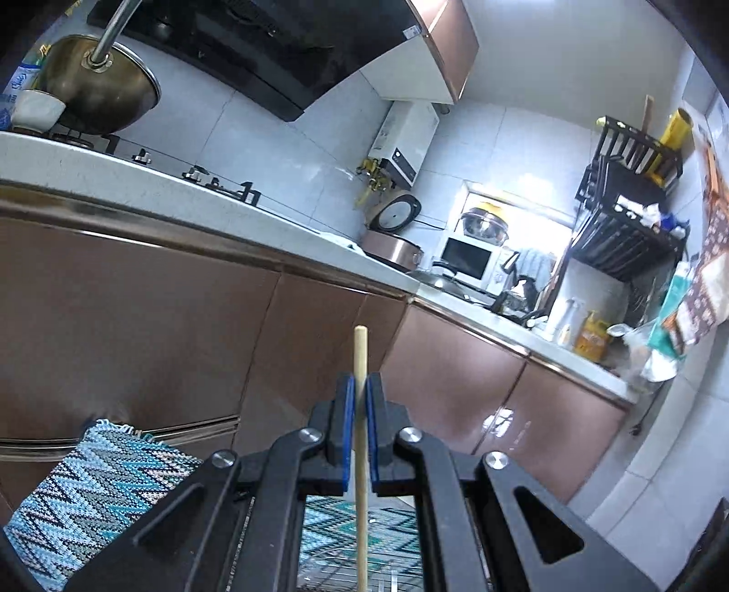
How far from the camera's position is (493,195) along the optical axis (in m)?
1.39

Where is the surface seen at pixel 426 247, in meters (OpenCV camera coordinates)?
(0.371, -0.334, 1.534)

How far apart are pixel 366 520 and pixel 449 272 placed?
1.04m

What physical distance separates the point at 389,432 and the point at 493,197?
1649 millimetres

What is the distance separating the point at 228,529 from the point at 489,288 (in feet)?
4.70

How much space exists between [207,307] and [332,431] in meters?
0.35

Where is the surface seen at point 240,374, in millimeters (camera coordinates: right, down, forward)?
(-218, 122, 464)

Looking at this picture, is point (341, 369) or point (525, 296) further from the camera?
point (525, 296)

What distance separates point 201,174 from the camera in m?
0.53

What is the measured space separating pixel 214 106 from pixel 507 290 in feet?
4.59

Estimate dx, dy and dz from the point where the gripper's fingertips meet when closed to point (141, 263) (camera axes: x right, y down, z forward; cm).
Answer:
(-25.8, -8.6, 12.3)

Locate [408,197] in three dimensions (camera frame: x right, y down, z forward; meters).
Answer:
(0.249, -0.577, 1.383)

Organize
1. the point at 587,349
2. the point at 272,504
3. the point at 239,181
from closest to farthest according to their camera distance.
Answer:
the point at 272,504 < the point at 239,181 < the point at 587,349

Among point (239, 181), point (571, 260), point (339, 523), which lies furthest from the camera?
point (571, 260)

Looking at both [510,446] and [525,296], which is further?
[525,296]

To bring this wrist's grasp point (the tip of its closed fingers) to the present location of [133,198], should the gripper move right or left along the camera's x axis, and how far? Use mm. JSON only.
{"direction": "left", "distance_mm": 242}

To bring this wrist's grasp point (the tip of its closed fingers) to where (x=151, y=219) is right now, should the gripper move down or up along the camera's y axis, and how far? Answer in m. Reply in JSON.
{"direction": "up", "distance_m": 0.134}

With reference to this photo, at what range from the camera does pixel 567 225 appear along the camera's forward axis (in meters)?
1.19

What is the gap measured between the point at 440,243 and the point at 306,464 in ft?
5.07

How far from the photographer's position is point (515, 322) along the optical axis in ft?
3.69

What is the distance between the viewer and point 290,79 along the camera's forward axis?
26.44 inches

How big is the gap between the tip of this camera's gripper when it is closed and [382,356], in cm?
86.7

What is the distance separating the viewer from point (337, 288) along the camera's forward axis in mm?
602

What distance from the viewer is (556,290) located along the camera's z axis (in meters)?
1.16

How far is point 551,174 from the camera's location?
119.4 centimetres

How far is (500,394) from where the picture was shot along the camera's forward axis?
794mm
